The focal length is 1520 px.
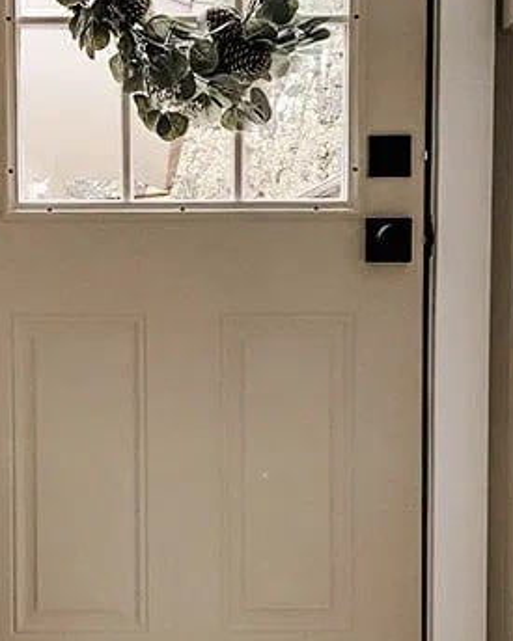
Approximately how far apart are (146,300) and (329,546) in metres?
0.58

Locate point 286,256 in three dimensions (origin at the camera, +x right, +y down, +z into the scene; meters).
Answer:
(0.05, -0.12, 2.85)

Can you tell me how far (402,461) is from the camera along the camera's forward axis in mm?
2893

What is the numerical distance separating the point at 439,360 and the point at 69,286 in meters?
0.70

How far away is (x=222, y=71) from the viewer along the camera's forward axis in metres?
2.62

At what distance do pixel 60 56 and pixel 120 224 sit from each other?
33 centimetres

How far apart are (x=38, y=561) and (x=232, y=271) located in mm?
663

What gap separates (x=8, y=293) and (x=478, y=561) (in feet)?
3.32

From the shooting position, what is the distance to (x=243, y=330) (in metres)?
2.86

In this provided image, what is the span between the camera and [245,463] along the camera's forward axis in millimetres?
2867

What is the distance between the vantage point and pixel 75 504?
2.85 m

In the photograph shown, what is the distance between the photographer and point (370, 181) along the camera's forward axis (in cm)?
286

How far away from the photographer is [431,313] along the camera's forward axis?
9.39ft

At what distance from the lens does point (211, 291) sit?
285 centimetres

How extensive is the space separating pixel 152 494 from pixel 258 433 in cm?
23

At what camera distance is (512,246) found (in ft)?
9.16

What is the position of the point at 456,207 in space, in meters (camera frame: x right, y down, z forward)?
(0.37, -0.21, 2.85)

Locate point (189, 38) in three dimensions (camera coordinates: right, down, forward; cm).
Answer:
(-12, -49, 263)
